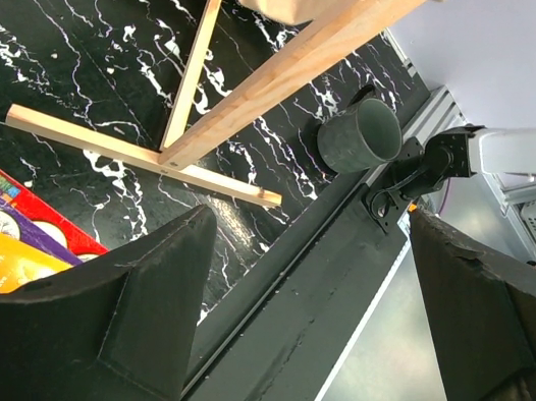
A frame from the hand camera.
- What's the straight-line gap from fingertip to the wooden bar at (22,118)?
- 30.3 centimeters.
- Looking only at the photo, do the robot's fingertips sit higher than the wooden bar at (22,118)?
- No.
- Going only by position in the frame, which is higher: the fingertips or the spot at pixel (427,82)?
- The spot at pixel (427,82).
